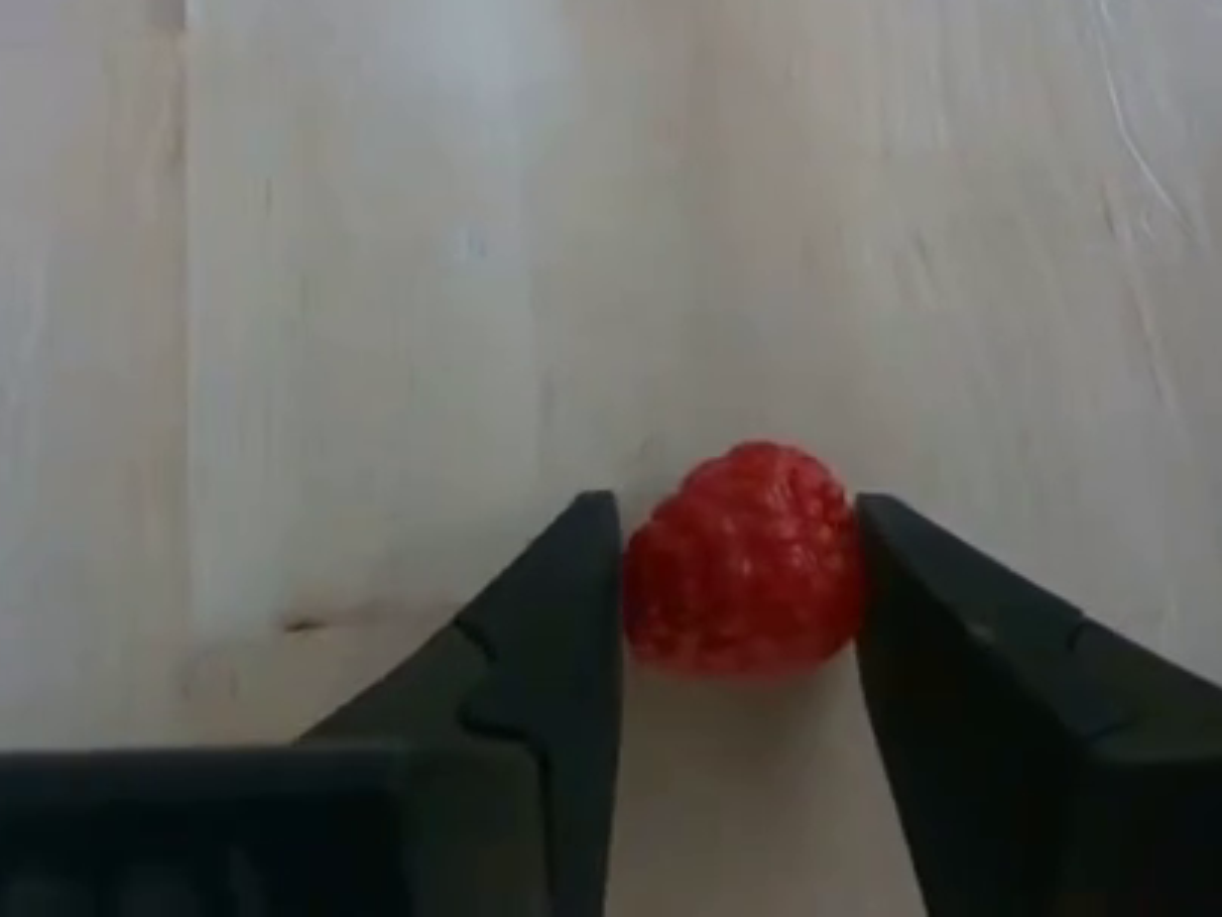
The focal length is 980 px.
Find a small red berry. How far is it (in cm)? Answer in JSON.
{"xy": [739, 564], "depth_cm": 9.6}
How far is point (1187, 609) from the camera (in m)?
0.111
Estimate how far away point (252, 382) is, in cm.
11.7
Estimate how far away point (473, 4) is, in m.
0.130
